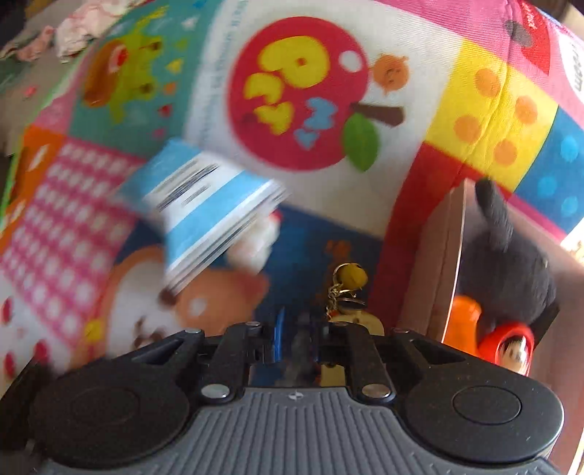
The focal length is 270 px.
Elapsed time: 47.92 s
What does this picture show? It shows a black gripper over a colourful patterned mat with a blue and white pack, a small yellow item on a chain and an open box of things.
Checking: how far is the small red-and-orange toy @ 505,341 from the spot at pixel 171,65? ~36.4 cm
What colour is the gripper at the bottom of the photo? Black
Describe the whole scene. A black gripper is held over a brightly coloured mat printed with cartoon shapes and animals. A light blue and white pack and a small yellow object with a chain lie on the mat. On the right, an open box holds a dark grey fuzzy item and something red and orange.
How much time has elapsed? The elapsed time is 47.92 s.
Is the spot at pixel 134,347 nearer to the point the photo was taken from than the dark plush @ 507,255? no
Depth estimate for the spot at pixel 271,110, please. ~20.8 cm
